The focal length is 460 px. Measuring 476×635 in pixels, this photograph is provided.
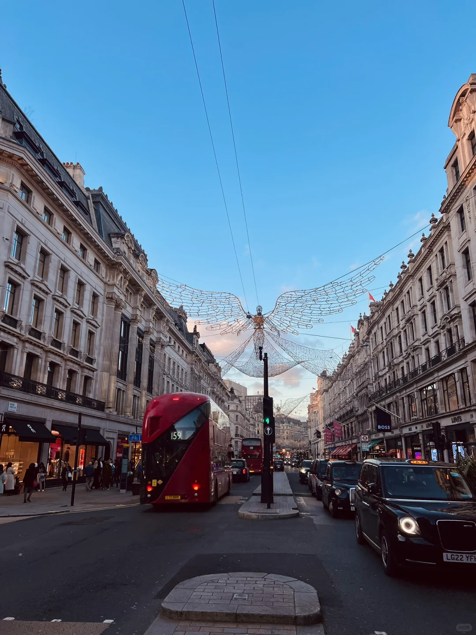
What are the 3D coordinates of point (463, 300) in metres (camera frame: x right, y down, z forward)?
(14.57, -1.12, 29.92)

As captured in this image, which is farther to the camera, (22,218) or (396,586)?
(22,218)

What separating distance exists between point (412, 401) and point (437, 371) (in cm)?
791

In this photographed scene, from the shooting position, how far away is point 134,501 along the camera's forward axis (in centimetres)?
2078

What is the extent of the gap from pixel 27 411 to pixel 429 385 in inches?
1158

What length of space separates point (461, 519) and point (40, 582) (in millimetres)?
6127

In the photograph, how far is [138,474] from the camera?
30062 mm

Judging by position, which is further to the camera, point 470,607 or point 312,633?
point 470,607

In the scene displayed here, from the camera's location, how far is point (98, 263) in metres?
38.5

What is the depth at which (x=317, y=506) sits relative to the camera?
1875 centimetres

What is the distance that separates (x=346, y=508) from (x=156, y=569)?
8.65 metres

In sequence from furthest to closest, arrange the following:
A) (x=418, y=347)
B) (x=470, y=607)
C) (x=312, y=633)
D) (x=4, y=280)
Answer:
(x=418, y=347) → (x=4, y=280) → (x=470, y=607) → (x=312, y=633)

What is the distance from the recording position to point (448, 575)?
6.98 meters

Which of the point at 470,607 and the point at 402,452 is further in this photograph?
the point at 402,452

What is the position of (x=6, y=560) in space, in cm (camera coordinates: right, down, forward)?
(-424, 444, 849)

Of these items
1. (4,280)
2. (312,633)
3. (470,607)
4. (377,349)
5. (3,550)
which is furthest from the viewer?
(377,349)

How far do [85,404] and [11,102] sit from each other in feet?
67.1

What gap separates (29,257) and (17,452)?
11.1m

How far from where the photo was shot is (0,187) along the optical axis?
24.3m

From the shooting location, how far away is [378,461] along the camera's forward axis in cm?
902

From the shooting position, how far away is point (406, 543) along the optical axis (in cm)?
657

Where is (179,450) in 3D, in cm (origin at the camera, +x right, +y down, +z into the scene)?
(-209, 472, 1647)

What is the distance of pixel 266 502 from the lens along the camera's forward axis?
56.7ft
